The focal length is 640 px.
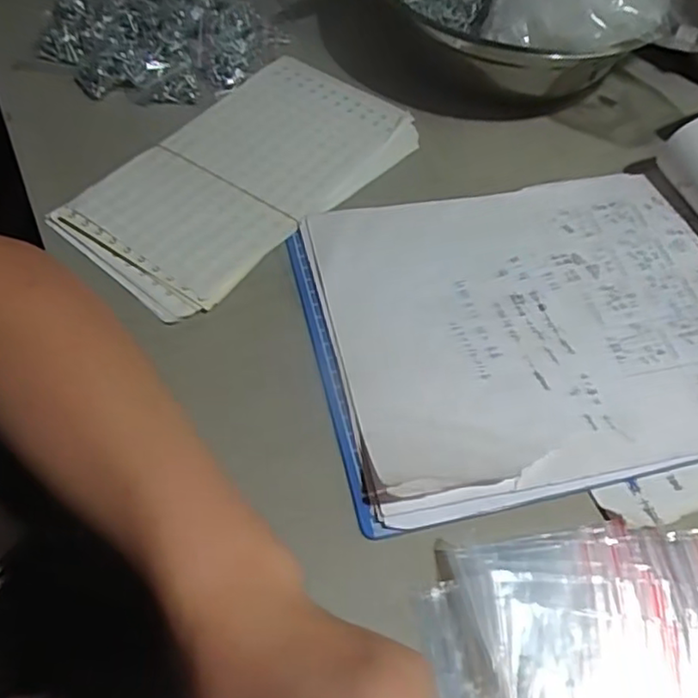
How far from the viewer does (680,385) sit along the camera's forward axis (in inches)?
14.45

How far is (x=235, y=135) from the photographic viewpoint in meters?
0.498

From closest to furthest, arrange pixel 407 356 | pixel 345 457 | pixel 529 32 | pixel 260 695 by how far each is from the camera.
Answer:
1. pixel 260 695
2. pixel 345 457
3. pixel 407 356
4. pixel 529 32

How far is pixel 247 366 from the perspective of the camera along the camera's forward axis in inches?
14.81

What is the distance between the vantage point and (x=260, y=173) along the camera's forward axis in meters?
0.471

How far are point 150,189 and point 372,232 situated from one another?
0.526 feet

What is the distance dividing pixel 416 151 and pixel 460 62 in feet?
0.282

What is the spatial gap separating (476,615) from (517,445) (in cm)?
9.1

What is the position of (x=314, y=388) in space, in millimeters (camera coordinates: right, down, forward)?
(-20, 23, 365)

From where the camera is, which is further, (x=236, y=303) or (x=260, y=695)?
(x=236, y=303)

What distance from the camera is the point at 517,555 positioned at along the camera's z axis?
30.9 centimetres

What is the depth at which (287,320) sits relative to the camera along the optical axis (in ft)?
1.291

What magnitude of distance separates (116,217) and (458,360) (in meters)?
0.248

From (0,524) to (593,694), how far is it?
55.7cm

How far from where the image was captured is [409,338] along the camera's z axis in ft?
1.267

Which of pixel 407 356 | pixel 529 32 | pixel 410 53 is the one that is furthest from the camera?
pixel 410 53

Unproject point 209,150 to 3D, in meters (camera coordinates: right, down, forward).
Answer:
(-0.106, -0.150, 0.484)

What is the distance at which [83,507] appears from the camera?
288 millimetres

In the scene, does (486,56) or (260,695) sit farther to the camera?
(486,56)

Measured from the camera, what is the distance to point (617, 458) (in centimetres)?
33.9

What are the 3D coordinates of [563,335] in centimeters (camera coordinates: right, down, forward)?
(13.0, -0.8, 38.8)

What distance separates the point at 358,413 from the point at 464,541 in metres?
0.087

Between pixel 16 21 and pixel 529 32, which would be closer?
pixel 529 32
